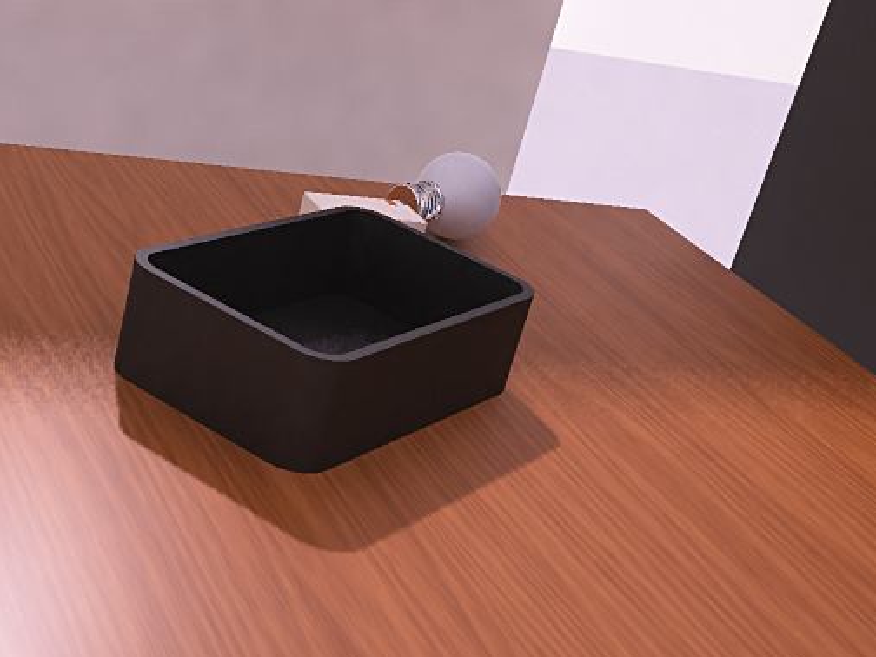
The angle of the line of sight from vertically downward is 69°.
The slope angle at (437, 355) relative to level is 90°.
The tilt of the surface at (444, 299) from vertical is 0°.
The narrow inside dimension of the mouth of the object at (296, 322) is 4 in.
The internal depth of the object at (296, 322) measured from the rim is 2 in.
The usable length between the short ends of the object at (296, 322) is 7 in.
